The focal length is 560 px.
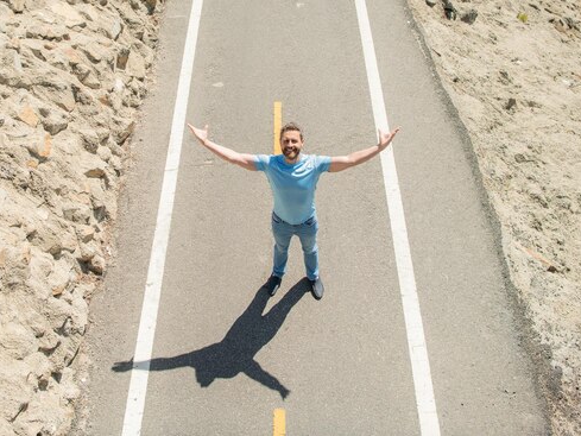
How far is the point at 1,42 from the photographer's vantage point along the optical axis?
7.03 meters

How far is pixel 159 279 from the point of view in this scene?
6834mm

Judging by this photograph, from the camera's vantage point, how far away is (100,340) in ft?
20.6

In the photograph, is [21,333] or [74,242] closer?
[21,333]

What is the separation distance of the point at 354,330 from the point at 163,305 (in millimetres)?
2254

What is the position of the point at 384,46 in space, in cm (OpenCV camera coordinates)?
(167, -305, 1001)

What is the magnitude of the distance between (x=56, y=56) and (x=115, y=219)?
238 centimetres

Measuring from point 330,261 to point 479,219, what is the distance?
2083mm

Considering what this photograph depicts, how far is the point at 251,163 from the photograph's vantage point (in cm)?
554

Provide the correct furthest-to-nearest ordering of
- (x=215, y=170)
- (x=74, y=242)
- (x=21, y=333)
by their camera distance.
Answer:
(x=215, y=170) > (x=74, y=242) > (x=21, y=333)

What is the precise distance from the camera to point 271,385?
5.99 m

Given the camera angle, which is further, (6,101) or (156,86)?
(156,86)

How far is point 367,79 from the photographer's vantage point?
9405 mm

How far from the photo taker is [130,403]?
5.85 m

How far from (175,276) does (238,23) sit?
5888mm

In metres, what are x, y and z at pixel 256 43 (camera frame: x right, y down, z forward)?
(-0.63, -3.19, 10.24)

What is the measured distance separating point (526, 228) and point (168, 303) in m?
4.77

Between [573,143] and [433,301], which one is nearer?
[433,301]

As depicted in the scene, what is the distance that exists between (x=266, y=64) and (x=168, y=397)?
608cm

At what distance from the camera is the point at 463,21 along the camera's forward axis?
1104 centimetres

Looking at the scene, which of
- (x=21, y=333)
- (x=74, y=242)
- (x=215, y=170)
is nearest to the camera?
(x=21, y=333)

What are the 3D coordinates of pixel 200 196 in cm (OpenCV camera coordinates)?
(-125, -29, 774)

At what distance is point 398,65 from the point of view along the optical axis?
379 inches
